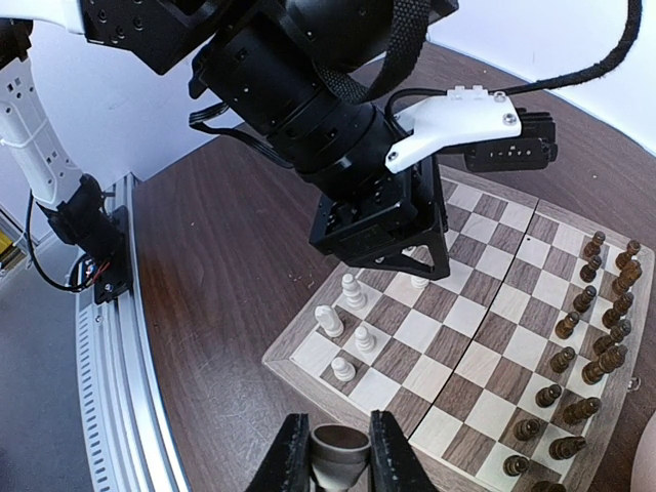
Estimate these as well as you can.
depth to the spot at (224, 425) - 28.2 cm
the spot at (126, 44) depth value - 12.7 cm
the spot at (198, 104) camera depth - 60.3 cm
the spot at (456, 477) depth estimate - 19.6 cm
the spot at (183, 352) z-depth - 34.1 cm
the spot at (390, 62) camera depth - 11.9 cm
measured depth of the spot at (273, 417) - 28.0 cm
